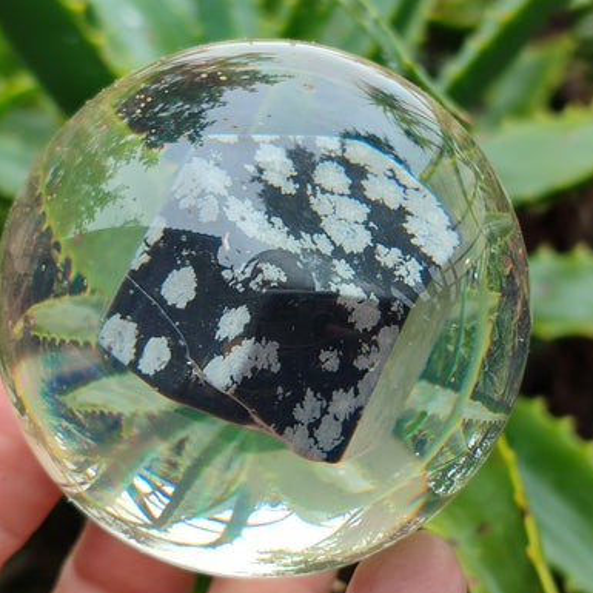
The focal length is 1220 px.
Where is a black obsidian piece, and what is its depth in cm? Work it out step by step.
Position in the image: (278, 284)
Endpoints: (154, 388), (410, 173)
Apparent span = sqrt((410 - 154)^2 + (388 - 173)^2) = 334 px
Real span: about 4.4 cm
Depth = focal length * real span / apparent span = 1220 * 4.4 / 334 = 16.1 cm
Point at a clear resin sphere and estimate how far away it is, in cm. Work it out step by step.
Position in the image: (262, 310)
Endpoints: (184, 564), (336, 51)
Apparent span = sqrt((336 - 184)^2 + (564 - 51)^2) = 535 px
Real span: about 7.3 cm
Depth = focal length * real span / apparent span = 1220 * 7.3 / 535 = 16.6 cm
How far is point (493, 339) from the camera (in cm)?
17.2
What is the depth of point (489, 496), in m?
0.209
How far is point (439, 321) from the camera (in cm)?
16.4
